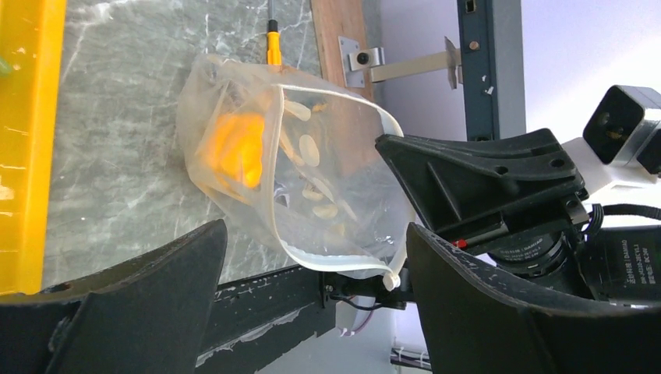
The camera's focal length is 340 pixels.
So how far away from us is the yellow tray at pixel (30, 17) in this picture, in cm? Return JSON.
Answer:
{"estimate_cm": 20.6}
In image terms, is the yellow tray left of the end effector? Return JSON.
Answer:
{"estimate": true}
